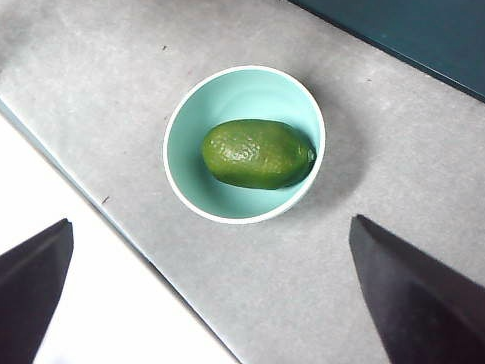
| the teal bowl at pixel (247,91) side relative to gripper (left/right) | right |
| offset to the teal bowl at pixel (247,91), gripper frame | 1.1 inches right, 1.4 inches down and 9.4 inches forward |
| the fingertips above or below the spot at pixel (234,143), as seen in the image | below |
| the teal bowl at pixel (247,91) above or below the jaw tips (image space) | above |
